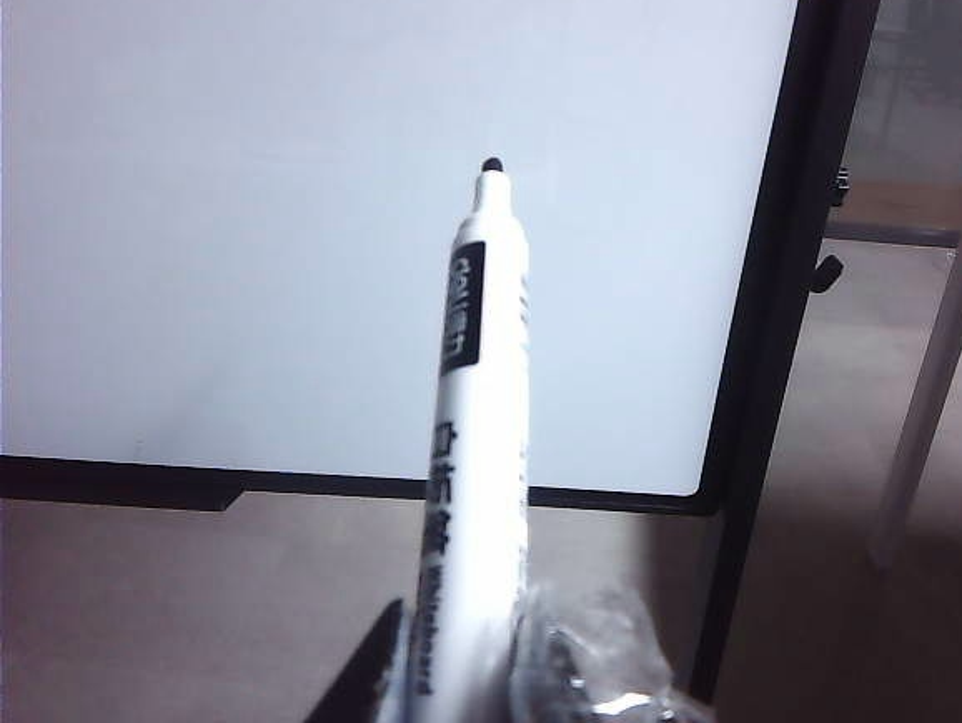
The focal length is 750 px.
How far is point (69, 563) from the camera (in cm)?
128.7
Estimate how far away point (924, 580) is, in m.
1.334
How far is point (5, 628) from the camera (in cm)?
115.7
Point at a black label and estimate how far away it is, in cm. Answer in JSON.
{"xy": [460, 344], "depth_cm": 11.8}
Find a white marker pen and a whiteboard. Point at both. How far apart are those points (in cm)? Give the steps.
White marker pen: pixel (475, 538), depth ≈ 9.7 cm
Whiteboard: pixel (257, 114), depth ≈ 41.0 cm
Difference across the image ≈ 20.1 cm
Depth difference = 41.0 − 9.7 = 31.3 cm
Total distance = √(difference across the image² + depth difference²) = √(20.1² + 31.3²) = 37.2 cm
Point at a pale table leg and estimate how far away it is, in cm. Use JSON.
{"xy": [959, 299], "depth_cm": 119.7}
